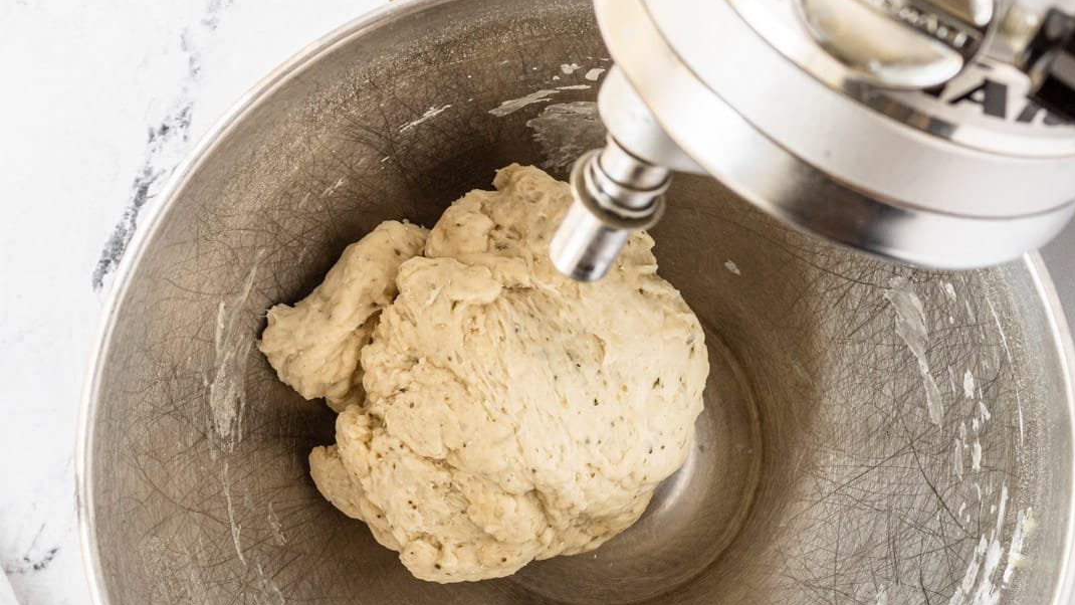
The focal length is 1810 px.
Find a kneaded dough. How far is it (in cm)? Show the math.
Location: (493, 385)
Edges: (264, 352), (701, 406)
Apparent span = sqrt((701 - 264)^2 + (406 - 352)^2) = 440 px
Actual span ≈ 10.6 cm
Distance from the camera = focal length * actual span / apparent span = 1810 * 10.6 / 440 = 43.6 cm
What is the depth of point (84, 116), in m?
0.513
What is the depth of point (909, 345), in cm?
44.4
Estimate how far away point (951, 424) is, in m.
0.437
